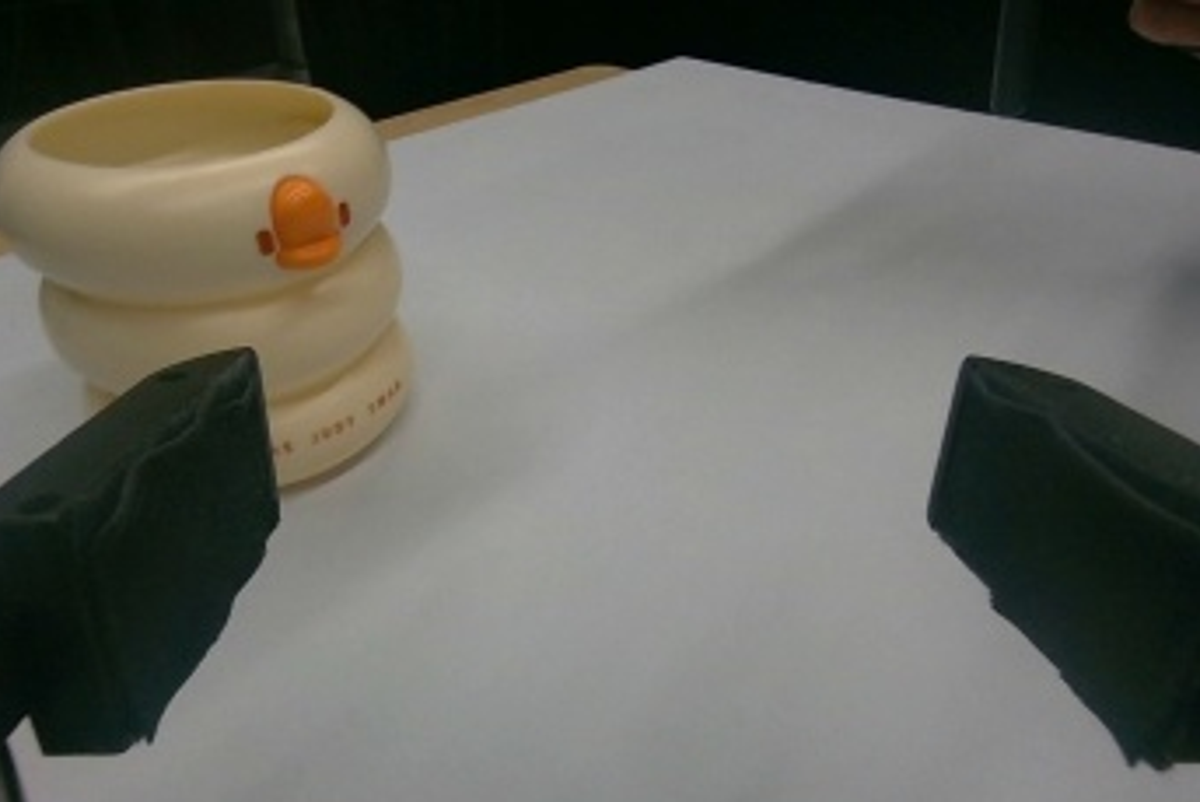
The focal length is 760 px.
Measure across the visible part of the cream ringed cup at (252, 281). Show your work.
Actual span: about 9.5 cm
Edges: (40, 305), (398, 266)
Span in the image = sqrt((398 - 40)^2 + (305 - 266)^2) = 360 px
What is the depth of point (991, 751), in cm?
16.4
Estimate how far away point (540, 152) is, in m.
0.478
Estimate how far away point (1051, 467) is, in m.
0.075
